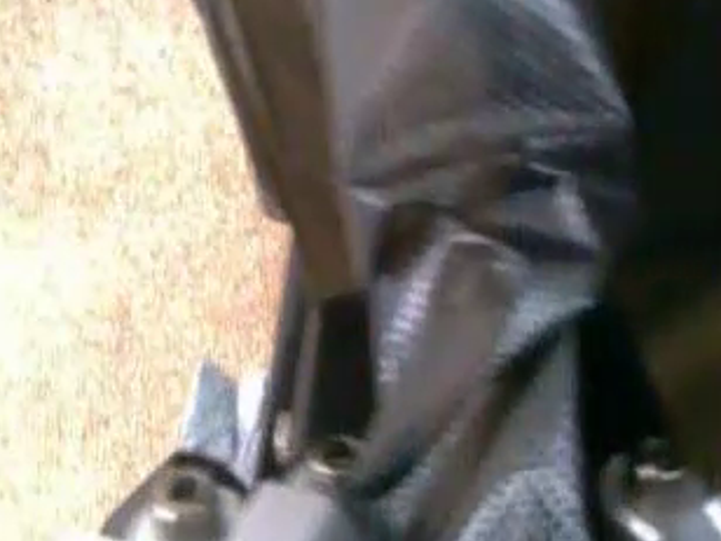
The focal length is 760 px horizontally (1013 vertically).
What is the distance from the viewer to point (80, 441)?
0.33 m

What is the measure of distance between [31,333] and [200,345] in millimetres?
77

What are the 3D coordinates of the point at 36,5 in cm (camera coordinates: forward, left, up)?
(39.3, 16.5, 10.1)

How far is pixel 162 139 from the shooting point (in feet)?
1.22

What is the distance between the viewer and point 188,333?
1.122 feet

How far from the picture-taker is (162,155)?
369 mm

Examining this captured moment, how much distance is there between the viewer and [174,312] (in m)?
0.34

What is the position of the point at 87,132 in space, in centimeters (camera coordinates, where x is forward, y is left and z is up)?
(37.4, 13.2, 5.0)

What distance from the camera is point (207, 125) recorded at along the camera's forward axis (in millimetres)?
374

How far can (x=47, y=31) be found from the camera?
390 millimetres

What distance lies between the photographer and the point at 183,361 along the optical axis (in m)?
0.34

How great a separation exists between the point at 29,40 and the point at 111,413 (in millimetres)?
155

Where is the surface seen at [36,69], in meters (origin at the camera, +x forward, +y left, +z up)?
(0.384, 0.161, 0.075)

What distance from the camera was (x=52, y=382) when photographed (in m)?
0.34
